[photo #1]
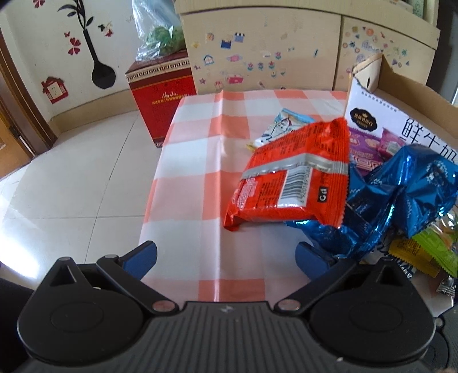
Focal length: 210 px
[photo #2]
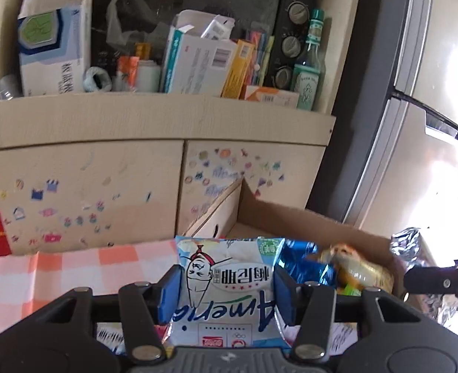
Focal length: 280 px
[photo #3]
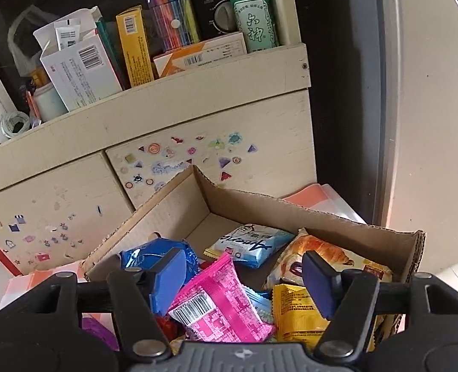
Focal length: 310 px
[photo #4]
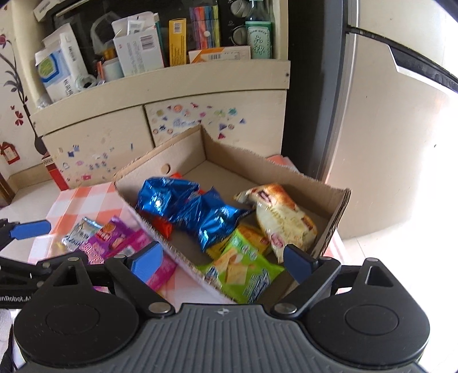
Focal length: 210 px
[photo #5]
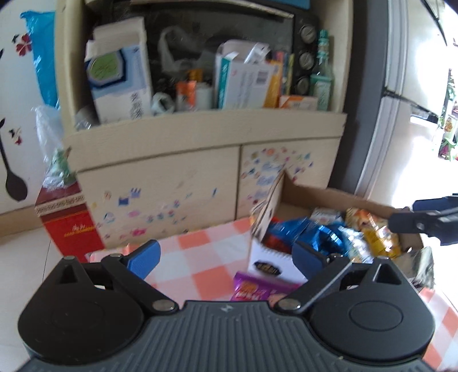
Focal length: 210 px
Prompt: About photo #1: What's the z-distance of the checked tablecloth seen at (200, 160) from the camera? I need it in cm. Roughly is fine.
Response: 24 centimeters

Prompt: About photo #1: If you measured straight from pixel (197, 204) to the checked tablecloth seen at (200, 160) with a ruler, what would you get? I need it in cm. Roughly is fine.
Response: 6 centimeters

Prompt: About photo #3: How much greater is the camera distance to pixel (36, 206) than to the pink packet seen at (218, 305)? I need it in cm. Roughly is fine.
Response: 16 centimeters

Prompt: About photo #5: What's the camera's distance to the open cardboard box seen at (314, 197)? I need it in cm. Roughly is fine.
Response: 41 centimeters

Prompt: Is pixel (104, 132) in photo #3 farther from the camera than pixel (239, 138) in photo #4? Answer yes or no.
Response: no

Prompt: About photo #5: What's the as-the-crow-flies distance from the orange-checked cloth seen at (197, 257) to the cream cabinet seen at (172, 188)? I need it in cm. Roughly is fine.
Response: 12 centimeters

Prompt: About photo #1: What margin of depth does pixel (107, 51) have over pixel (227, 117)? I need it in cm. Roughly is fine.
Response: 36 centimeters

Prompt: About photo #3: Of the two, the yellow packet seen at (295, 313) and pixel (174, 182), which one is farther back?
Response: pixel (174, 182)

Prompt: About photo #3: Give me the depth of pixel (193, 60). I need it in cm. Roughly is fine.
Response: 36 centimeters

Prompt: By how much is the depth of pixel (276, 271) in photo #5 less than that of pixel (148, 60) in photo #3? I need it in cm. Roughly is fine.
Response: 7 centimeters

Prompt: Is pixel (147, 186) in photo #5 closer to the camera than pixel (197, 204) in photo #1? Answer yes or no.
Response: no

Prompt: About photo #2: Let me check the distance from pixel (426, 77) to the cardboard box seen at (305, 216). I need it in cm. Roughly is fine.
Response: 33 centimeters

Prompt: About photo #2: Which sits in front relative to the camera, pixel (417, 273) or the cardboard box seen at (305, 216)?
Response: pixel (417, 273)

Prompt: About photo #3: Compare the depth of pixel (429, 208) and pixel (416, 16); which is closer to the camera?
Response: pixel (416, 16)

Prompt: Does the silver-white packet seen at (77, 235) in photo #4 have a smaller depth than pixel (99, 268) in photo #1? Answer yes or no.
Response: no

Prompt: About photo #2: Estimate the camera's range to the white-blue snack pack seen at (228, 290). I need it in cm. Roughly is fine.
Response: 13 centimeters

